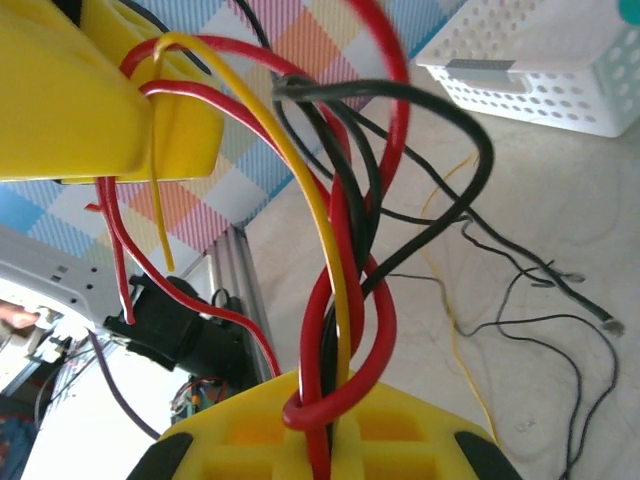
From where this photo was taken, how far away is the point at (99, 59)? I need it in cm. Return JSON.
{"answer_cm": 7.7}

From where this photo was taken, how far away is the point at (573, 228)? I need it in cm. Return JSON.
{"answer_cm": 28.6}

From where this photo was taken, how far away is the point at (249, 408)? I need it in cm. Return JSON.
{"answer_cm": 7.2}

